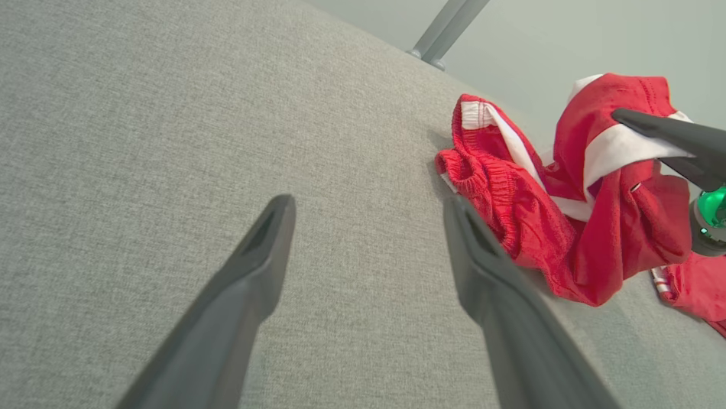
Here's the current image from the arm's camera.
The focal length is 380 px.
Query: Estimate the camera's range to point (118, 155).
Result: 19.3 cm
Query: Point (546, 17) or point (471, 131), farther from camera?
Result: Point (546, 17)
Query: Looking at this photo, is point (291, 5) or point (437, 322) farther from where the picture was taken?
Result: Point (291, 5)
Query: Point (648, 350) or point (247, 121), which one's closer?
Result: Point (247, 121)
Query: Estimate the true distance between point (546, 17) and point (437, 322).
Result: 71.1 cm
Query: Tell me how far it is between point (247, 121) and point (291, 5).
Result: 18.8 cm
